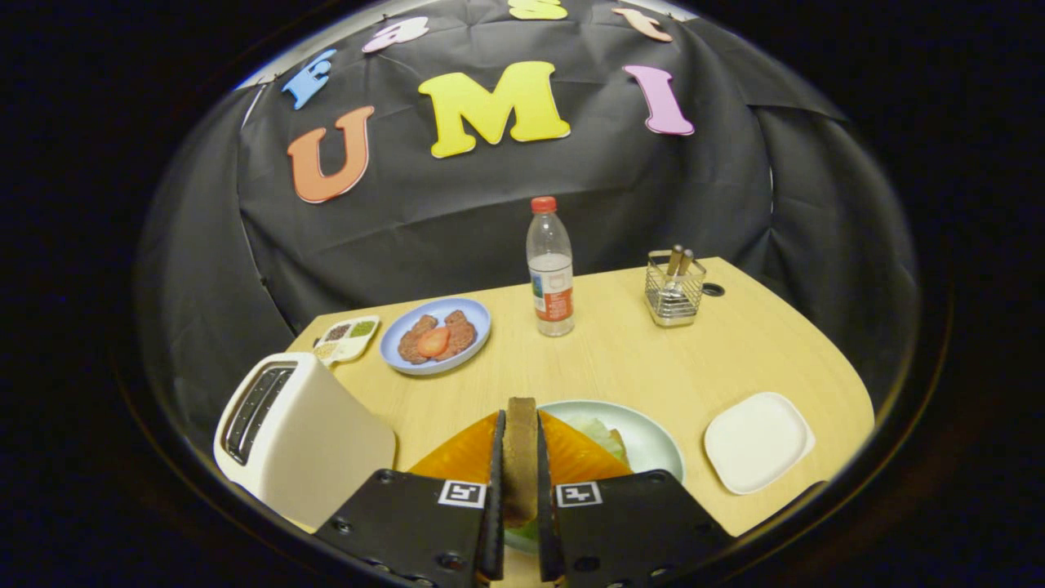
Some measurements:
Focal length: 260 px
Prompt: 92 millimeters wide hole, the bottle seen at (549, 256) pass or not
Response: Yes.

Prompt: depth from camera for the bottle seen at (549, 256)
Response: About 344 millimeters.

